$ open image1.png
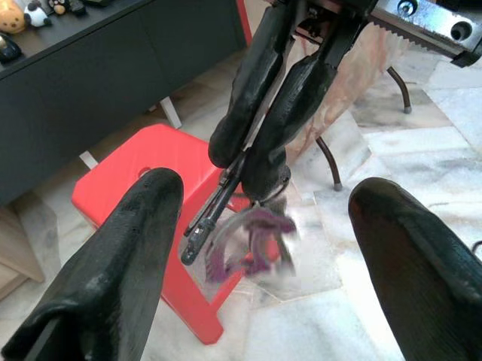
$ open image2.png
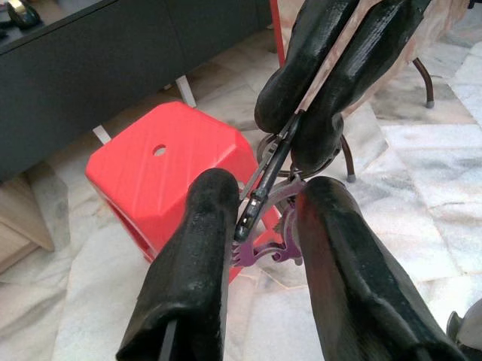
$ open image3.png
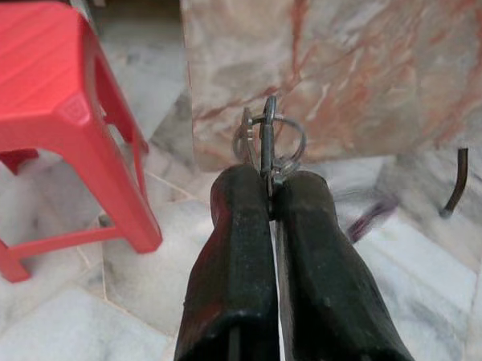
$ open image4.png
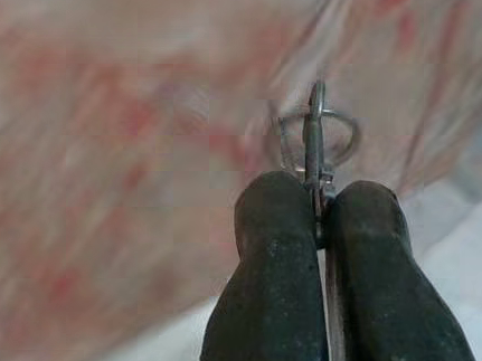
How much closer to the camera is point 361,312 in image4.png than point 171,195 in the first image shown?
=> 1.3 inches
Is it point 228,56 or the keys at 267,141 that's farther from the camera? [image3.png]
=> Point 228,56
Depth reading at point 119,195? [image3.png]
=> ~23.9 inches
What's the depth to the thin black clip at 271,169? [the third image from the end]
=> ~4.2 inches
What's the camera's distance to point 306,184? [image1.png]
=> ~42.0 inches
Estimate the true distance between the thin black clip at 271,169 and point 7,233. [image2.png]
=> ~42.6 inches
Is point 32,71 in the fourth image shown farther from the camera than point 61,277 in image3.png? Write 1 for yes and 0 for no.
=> 0
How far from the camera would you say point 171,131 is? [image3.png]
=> ~40.1 inches
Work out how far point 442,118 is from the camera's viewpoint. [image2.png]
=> ~43.4 inches
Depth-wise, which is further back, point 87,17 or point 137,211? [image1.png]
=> Point 87,17
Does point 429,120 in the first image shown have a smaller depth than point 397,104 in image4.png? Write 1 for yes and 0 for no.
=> 0
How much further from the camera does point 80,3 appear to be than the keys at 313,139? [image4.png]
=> ~5.2 inches
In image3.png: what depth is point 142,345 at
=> ~27.4 inches
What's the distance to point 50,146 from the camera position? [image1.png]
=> ~38.8 inches
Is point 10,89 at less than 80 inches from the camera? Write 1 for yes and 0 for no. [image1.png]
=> 1
